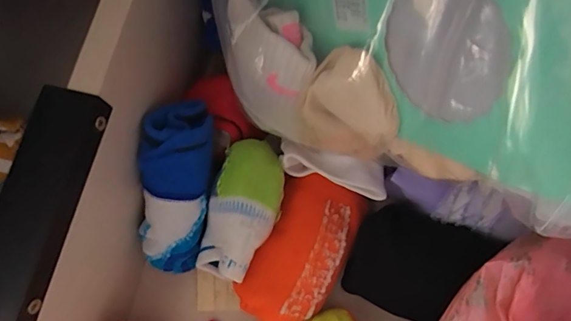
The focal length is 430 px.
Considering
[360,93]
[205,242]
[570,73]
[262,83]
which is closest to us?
[570,73]

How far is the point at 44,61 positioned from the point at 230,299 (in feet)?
1.37

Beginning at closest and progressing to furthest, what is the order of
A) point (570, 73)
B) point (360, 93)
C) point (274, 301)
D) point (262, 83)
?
point (570, 73) < point (360, 93) < point (262, 83) < point (274, 301)

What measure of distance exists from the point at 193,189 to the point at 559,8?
0.23 meters

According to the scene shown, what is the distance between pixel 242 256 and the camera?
0.29 meters

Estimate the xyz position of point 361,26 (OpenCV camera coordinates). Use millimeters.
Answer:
(35, -63, 201)

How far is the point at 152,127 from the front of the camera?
27.7 centimetres

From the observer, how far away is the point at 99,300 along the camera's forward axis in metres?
0.30

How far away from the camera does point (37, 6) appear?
21.16 inches

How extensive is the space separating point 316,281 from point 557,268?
15.1 cm

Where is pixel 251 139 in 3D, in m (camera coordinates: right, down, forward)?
(-0.026, -0.016, 0.320)

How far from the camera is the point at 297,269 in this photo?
0.31m

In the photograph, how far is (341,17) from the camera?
8.26 inches

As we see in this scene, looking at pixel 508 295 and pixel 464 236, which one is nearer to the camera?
pixel 508 295

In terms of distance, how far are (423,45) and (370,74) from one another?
32 millimetres

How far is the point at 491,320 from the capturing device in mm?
224

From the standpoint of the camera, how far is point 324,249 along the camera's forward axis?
316 millimetres

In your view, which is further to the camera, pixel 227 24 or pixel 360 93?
pixel 227 24

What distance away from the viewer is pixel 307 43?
9.02 inches

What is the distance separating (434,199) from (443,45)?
0.15m

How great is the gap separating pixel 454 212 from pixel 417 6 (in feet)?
0.56

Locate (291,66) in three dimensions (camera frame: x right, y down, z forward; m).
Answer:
(0.003, -0.049, 0.226)
